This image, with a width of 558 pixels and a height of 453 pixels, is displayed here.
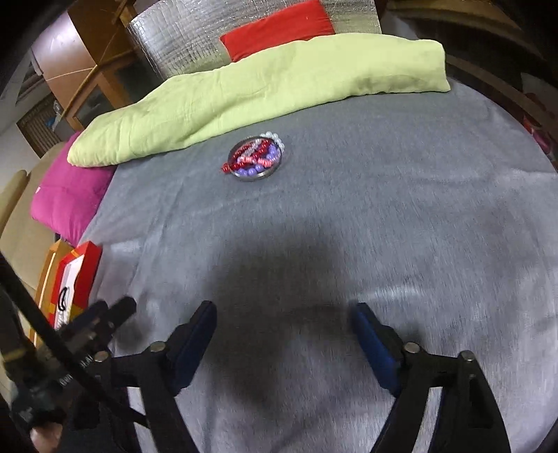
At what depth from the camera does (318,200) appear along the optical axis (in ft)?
0.588

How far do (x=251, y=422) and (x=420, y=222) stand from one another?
0.186 m

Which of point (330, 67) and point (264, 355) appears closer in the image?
point (264, 355)

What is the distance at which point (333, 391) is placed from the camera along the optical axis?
0.332ft

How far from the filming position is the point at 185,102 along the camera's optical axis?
0.974 feet

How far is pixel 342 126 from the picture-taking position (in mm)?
232

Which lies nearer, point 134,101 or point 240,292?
point 240,292

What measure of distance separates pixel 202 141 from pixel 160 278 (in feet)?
0.900

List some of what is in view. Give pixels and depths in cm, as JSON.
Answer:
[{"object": "grey blanket", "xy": [348, 226], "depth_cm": 15.7}, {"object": "small round metal dish", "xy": [256, 158], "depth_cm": 22.1}]

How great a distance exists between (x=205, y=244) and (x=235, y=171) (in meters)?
0.093

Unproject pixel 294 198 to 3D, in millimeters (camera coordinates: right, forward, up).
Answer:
(11, 189, 42)

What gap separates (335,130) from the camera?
0.231m

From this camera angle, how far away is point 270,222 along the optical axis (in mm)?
183

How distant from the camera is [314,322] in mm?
128

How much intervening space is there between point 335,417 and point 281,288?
0.310ft

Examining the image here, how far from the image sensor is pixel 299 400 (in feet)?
0.341

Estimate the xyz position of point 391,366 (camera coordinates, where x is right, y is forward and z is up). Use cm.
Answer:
(4.2, 6.5, -4.7)

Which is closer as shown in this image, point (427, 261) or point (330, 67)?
point (427, 261)
